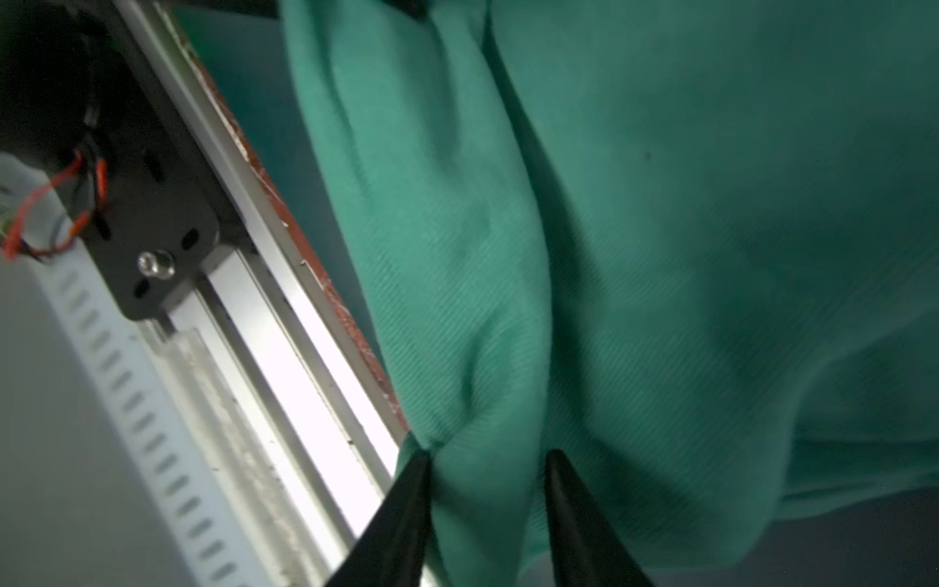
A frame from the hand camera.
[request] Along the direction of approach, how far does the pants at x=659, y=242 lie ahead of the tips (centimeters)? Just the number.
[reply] 2.9
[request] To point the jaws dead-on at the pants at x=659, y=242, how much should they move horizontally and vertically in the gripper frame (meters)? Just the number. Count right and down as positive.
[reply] 0.053, -0.057
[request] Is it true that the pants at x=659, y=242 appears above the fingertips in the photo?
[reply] yes
